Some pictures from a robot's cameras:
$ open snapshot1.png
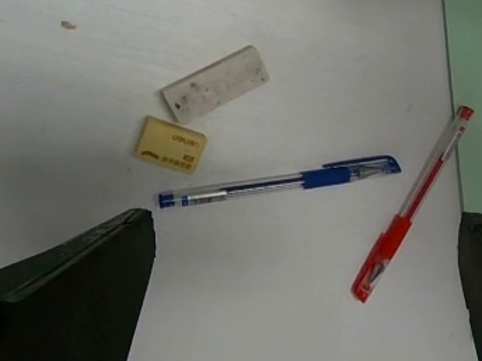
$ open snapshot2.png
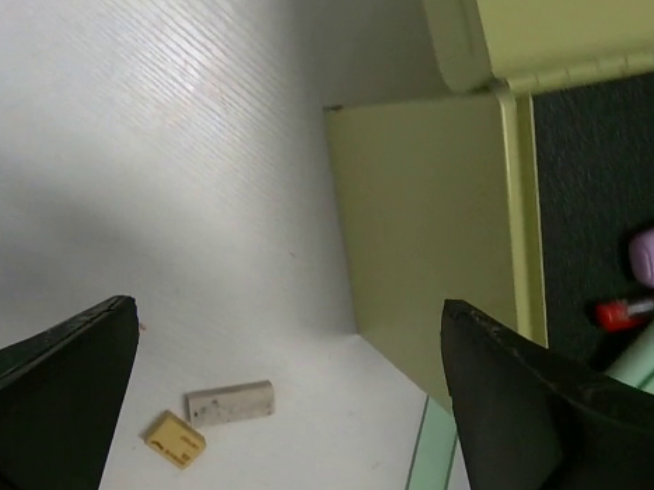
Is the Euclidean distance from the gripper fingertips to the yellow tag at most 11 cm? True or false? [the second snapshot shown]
false
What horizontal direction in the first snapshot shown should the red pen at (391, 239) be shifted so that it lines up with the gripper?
left
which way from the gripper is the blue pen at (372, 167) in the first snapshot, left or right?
right
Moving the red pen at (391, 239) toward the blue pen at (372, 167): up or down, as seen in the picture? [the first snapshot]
up
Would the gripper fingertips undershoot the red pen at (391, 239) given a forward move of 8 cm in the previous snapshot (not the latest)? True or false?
true
